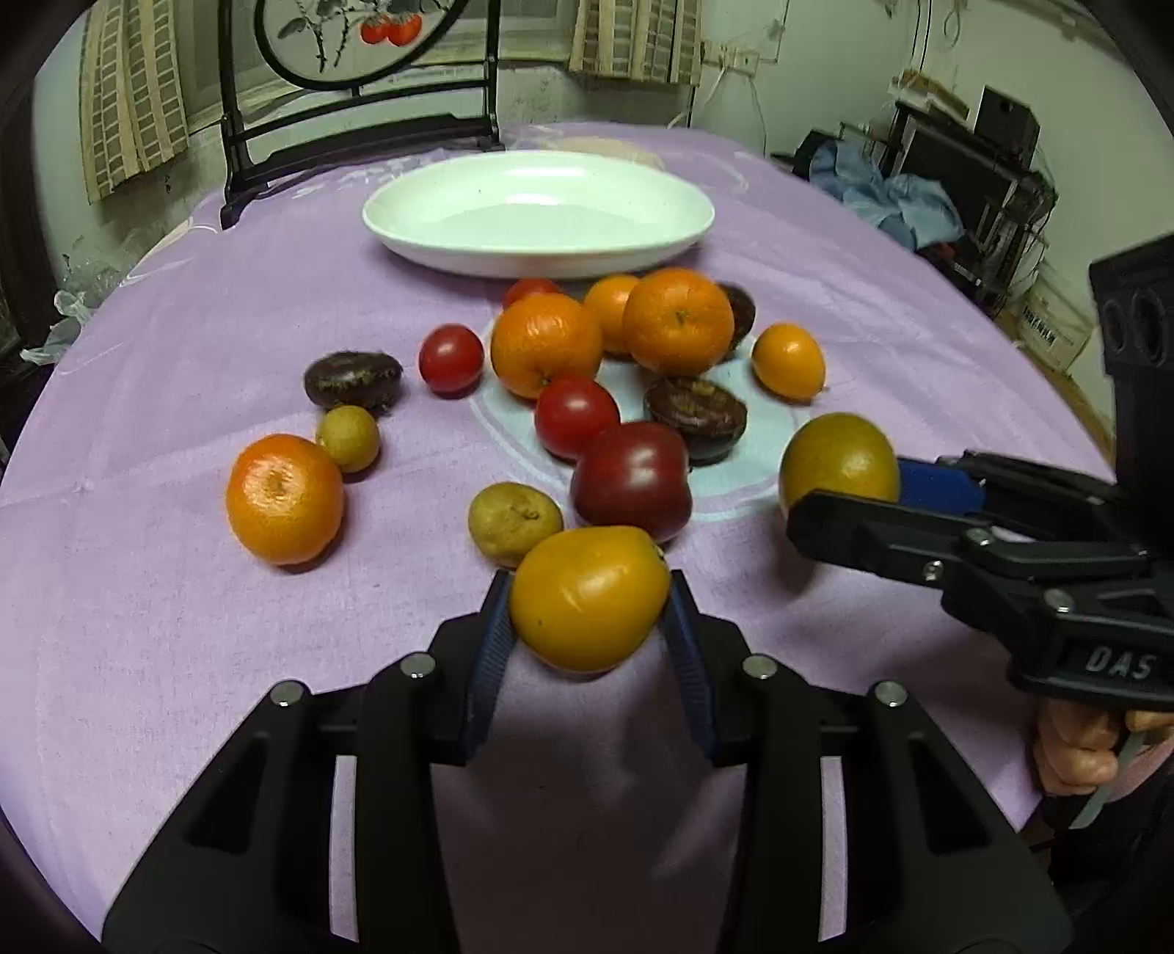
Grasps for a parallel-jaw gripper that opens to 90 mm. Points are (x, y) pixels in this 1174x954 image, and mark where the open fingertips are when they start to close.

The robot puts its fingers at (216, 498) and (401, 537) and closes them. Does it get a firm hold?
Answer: Yes

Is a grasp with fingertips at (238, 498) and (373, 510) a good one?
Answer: Yes

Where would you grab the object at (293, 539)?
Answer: [[231, 576], [363, 456]]

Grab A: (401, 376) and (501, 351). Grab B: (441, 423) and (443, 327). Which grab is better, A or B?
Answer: B

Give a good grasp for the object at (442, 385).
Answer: [[439, 324], [442, 430]]

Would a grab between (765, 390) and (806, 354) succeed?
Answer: Yes

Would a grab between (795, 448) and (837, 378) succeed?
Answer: No

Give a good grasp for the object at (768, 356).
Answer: [[732, 332], [843, 415]]

